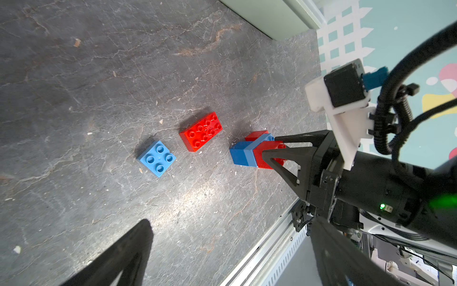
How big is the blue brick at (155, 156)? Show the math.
Physical size ≈ 3.3 cm
Edge pixels: (147, 148), (167, 168)
Size in pixels = √((167 - 147)² + (168 - 148)²) = 28 px
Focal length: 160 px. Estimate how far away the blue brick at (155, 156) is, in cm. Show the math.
Depth = focal length × physical size / size in pixels = 160 × 3.3 / 28 = 18.9 cm
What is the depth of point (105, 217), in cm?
17.8
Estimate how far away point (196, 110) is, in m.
0.258
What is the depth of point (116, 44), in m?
0.189
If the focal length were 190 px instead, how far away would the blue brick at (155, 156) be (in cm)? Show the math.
Depth = focal length × physical size / size in pixels = 190 × 3.3 / 28 = 22.4 cm
